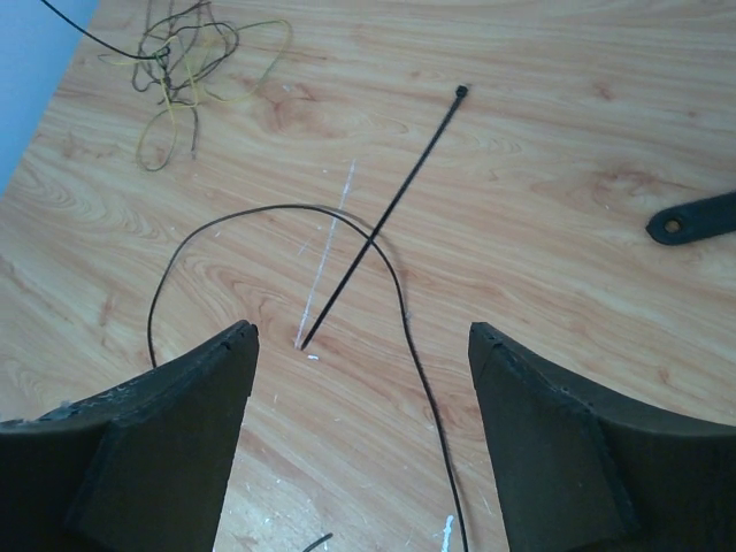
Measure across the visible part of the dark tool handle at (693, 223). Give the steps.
True size ≈ 2.3 cm
Opposite edges: (688, 203), (698, 240)
Size in pixels = √((698 − 688)² + (240 − 203)²) = 38 px
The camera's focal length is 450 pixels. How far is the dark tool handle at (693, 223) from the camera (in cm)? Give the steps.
Distance from the camera = focal length × true size / size in pixels = 450 × 2.3 / 38 = 27.2 cm
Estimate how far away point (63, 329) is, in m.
0.501
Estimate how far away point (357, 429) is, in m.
0.329
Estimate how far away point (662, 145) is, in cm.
28.9
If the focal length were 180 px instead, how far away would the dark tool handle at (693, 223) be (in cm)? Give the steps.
Distance from the camera = focal length × true size / size in pixels = 180 × 2.3 / 38 = 10.9 cm
